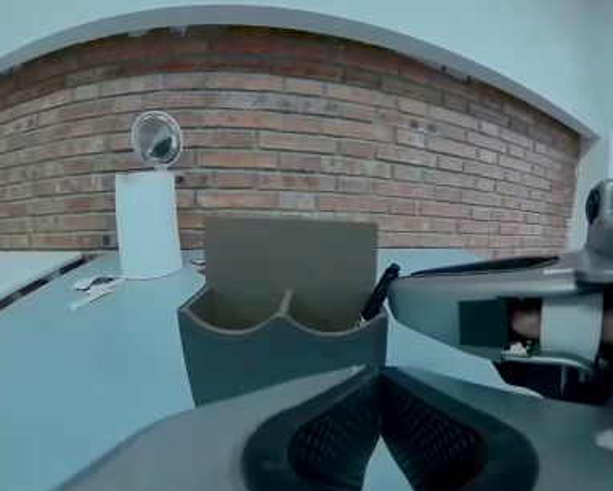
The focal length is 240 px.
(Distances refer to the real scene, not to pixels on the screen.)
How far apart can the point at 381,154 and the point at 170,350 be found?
70.4 centimetres

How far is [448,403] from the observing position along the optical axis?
62 millimetres

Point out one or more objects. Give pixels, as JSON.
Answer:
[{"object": "pen", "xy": [381, 292]}]

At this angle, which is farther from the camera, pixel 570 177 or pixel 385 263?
pixel 570 177

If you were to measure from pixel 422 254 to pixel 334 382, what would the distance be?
2.305ft

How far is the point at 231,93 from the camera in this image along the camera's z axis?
0.635 metres

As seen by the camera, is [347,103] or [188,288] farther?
[347,103]

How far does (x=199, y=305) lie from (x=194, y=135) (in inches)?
24.49

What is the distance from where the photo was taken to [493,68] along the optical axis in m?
0.530

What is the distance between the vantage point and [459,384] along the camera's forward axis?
2.87 inches

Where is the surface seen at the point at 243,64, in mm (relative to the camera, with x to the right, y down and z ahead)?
(-204, -504, 617)

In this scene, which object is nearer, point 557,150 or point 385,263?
point 385,263

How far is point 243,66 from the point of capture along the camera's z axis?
61.8 cm

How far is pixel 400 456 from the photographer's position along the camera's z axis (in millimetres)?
79

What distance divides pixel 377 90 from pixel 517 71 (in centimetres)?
53.2

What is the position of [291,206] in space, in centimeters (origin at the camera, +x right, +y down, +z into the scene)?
(-4.6, -11.4, 71.2)

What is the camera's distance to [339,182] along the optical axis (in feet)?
2.324

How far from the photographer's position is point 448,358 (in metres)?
0.231
